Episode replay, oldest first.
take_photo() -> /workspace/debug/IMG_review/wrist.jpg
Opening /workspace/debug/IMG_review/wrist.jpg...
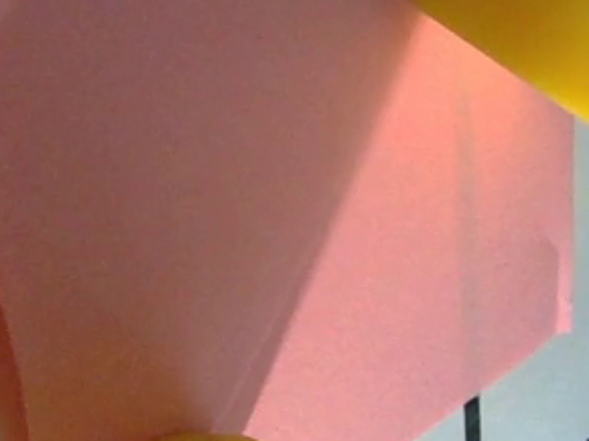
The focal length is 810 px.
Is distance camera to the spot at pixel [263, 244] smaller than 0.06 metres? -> Nope.
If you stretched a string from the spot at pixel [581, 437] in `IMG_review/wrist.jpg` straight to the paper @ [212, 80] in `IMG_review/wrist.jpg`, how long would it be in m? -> Around 0.122 metres.
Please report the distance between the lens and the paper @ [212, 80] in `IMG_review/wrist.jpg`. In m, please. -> Around 0.081 metres.
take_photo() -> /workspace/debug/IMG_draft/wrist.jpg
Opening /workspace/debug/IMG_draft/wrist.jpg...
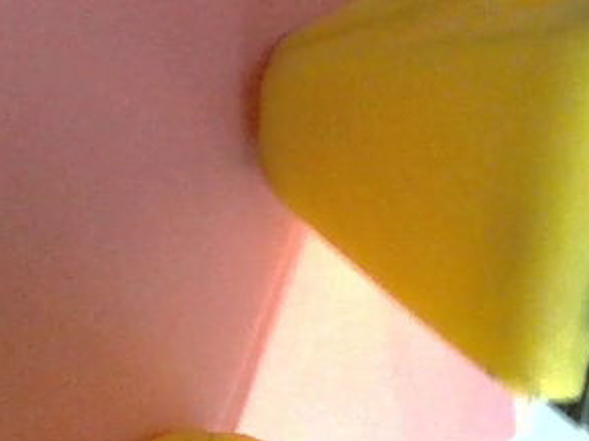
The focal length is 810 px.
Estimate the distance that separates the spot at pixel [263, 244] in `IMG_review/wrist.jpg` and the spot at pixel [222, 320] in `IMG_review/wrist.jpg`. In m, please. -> Around 0.010 metres.
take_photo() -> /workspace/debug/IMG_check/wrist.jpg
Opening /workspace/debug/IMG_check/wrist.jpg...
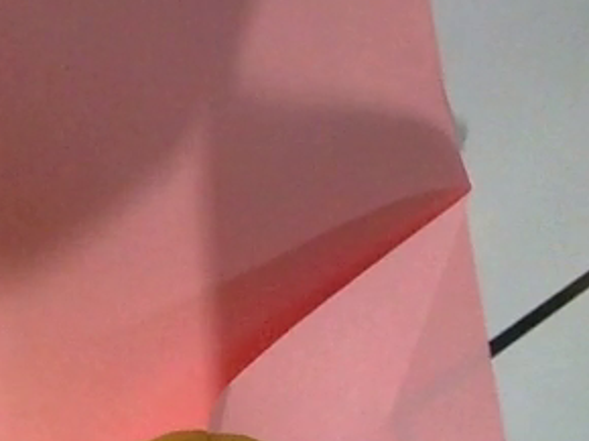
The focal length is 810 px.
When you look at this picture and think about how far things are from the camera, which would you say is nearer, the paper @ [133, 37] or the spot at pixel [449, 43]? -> The paper @ [133, 37].
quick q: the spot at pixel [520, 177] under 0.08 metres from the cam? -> Nope.
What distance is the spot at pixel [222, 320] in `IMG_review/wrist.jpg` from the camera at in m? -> Around 0.091 metres.
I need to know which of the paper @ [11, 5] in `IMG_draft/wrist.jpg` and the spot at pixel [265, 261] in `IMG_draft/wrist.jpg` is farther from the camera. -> The spot at pixel [265, 261] in `IMG_draft/wrist.jpg`.
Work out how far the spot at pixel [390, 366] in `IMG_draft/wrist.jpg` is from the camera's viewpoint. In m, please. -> Around 0.116 metres.
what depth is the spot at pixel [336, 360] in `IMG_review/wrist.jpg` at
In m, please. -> Around 0.108 metres.
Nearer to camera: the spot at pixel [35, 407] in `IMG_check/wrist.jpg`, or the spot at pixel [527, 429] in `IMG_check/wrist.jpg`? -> The spot at pixel [35, 407] in `IMG_check/wrist.jpg`.
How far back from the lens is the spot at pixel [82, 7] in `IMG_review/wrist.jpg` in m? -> Around 0.069 metres.
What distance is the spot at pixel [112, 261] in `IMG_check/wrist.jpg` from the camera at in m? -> Around 0.107 metres.
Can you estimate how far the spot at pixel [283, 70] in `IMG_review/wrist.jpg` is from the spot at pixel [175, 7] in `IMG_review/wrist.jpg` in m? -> Around 0.016 metres.
